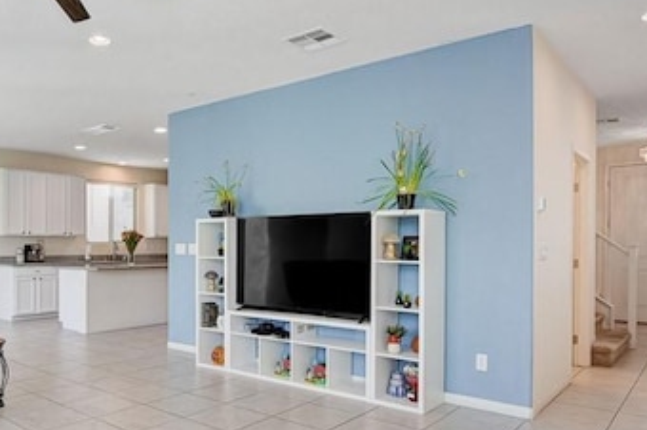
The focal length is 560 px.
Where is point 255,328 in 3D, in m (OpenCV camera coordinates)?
(-0.66, 1.09, 5.26)

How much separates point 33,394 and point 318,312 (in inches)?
99.5

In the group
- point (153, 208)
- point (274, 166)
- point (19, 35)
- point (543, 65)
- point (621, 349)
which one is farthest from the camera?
point (153, 208)

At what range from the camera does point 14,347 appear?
6031mm

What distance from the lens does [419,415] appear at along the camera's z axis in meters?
4.21

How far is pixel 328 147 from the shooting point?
528 centimetres

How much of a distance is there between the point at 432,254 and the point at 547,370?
129 centimetres

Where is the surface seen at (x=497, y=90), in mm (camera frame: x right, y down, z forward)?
(1209, -884, 4497)

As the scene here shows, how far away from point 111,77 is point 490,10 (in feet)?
10.5

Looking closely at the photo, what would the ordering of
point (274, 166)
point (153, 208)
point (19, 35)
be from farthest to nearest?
point (153, 208)
point (274, 166)
point (19, 35)

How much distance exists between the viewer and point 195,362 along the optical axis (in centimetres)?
562

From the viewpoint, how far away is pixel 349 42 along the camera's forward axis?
453cm

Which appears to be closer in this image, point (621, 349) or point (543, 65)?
point (543, 65)

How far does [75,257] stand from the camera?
9.28 meters

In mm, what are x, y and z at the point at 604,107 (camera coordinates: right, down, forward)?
(3011, -1149, 7087)

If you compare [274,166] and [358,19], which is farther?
[274,166]

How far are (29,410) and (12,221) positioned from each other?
17.4 feet

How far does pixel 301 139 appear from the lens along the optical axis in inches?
215

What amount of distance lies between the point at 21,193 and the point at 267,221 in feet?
17.4

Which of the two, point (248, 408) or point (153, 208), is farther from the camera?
point (153, 208)

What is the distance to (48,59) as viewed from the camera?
14.8 ft

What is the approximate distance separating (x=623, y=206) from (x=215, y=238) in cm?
681

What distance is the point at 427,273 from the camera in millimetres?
4394
